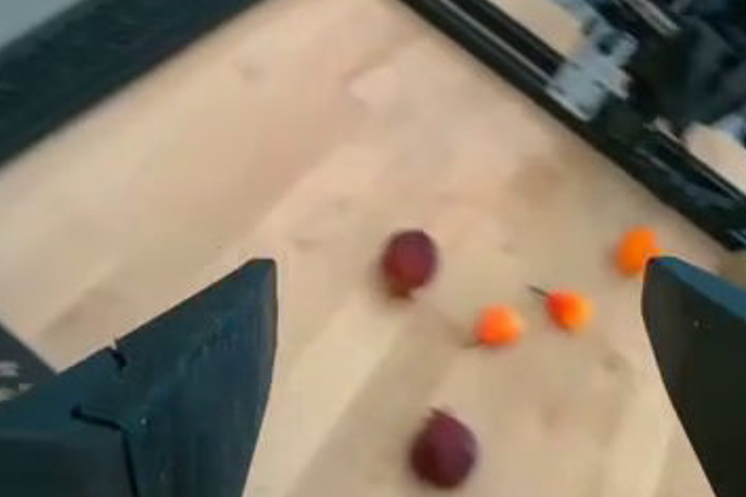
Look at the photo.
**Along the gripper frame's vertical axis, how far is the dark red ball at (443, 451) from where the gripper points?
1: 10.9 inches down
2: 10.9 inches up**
1: 10.9 inches down

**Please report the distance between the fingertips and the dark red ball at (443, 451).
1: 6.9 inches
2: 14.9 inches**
2: 14.9 inches

